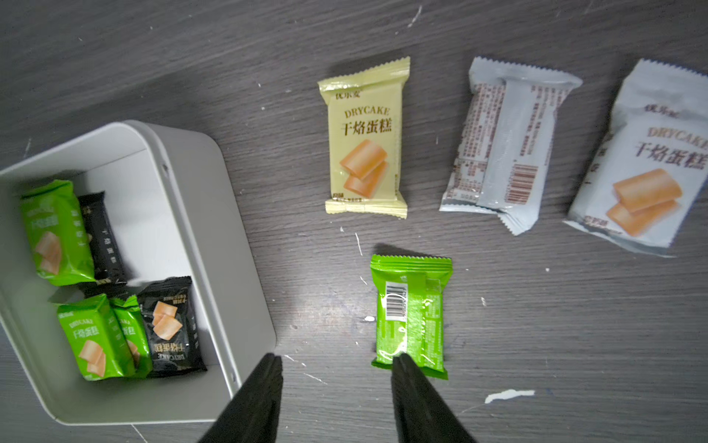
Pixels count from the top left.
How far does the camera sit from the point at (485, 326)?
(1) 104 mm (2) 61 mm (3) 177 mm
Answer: 3
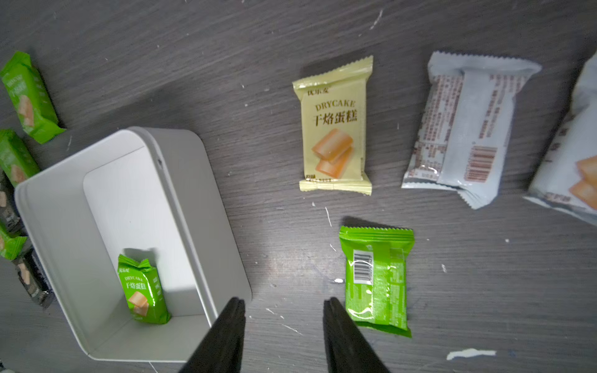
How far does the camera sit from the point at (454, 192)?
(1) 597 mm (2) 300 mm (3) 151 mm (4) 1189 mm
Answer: 3
